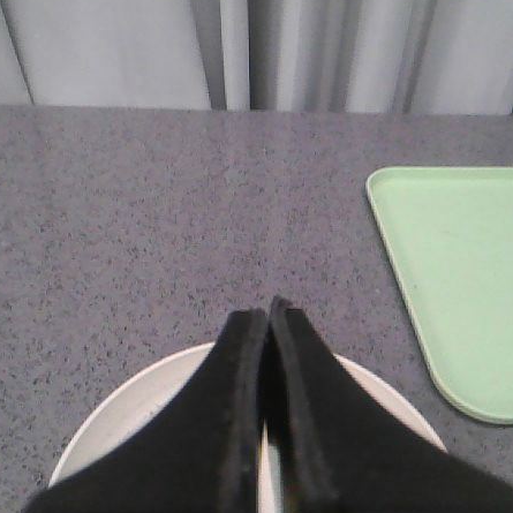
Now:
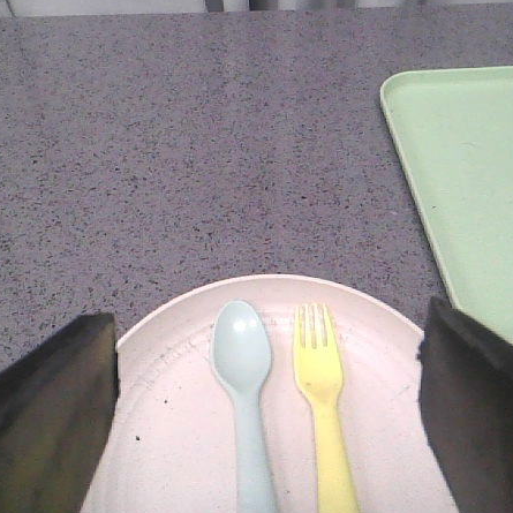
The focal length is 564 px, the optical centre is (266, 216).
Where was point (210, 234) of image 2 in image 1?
[204, 302]
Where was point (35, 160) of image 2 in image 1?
[42, 229]
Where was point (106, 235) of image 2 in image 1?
[105, 299]
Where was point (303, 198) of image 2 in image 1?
[293, 274]
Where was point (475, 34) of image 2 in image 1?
[453, 139]
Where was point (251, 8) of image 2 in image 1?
[252, 107]
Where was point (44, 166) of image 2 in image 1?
[51, 235]
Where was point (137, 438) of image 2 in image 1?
hidden
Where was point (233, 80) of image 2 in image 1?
[232, 167]
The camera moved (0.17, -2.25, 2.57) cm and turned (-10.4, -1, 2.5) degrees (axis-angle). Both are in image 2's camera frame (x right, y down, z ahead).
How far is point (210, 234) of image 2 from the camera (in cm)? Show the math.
Same point in image 1: (204, 302)
Lens distortion: small
Without the rotation = (204, 302) rotated by (10.4, 1, -2.5) degrees = (216, 201)
Shift in y = 201 - 234 = -33 px
Pixels from centre = 201 - 216 = -15 px
Depth = (focal length * move down - pixels from centre * move ahead) / shift = (564 * (-2.25) - (-15) * 2.57) / (-33) = (-1269 - (-38.55)) / (-33) = -1230.45 / (-33) = 37.3 cm
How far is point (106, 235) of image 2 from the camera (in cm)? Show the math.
Same point in image 1: (105, 299)
Lens distortion: small
Without the rotation = (105, 299) rotated by (10.4, 1, -2.5) degrees = (119, 203)
Shift in y = 203 - 235 = -32 px
Pixels from centre = 203 - 216 = -13 px
Depth = (focal length * move down - pixels from centre * move ahead) / shift = (564 * (-2.25) - (-13) * 2.57) / (-32) = (-1269 - (-33.41)) / (-32) = -1235.59 / (-32) = 38.6 cm
